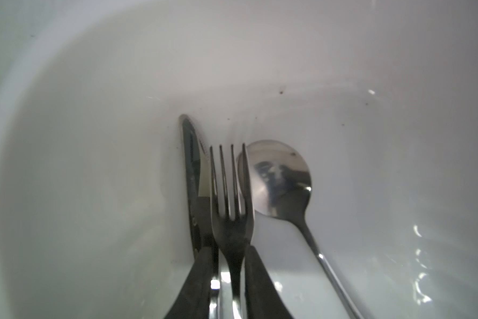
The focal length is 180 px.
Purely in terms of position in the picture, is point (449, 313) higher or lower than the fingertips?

lower

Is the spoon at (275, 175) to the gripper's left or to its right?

right

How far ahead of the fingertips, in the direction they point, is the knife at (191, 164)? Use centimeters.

2.3 cm

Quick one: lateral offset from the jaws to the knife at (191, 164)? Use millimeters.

17 mm left

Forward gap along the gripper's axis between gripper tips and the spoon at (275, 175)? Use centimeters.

2.0 cm

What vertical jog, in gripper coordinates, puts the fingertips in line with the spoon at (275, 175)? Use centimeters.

3.3 cm up

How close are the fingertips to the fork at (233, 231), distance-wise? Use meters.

0.016 m

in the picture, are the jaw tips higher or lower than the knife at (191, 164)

lower

